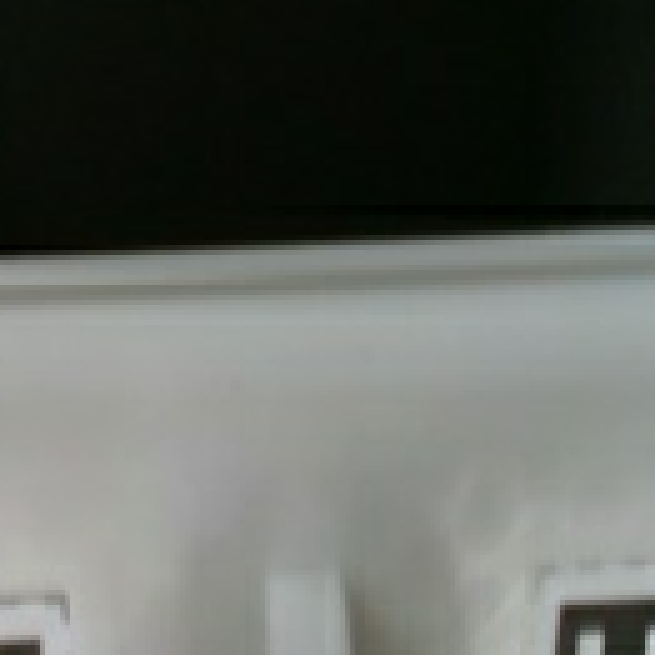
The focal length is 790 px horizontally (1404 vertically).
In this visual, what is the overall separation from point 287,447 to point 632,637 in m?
0.053

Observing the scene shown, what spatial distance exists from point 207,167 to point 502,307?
53 mm

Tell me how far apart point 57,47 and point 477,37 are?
7.0 cm

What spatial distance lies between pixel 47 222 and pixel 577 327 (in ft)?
0.278

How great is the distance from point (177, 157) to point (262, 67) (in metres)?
0.017

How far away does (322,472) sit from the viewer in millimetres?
108

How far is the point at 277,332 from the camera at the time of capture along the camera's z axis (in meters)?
0.103

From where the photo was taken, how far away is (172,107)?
0.131 m

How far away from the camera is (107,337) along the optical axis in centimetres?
10.0

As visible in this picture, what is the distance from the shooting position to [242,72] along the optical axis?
131mm

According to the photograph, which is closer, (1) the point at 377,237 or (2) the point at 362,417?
(2) the point at 362,417

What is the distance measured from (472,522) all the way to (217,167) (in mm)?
54

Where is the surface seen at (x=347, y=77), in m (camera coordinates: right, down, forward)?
(0.003, -0.024, 0.134)

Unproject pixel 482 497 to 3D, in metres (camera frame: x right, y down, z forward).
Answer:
(0.021, 0.013, 0.111)

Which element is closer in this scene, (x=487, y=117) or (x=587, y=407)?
(x=587, y=407)

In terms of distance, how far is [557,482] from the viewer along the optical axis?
11.2cm

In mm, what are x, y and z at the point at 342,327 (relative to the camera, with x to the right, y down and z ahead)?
(2, 0, 104)

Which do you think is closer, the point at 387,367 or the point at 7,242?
the point at 387,367

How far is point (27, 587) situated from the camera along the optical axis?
10.6 centimetres

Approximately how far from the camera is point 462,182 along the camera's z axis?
14.0 centimetres

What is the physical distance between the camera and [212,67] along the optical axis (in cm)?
13.0
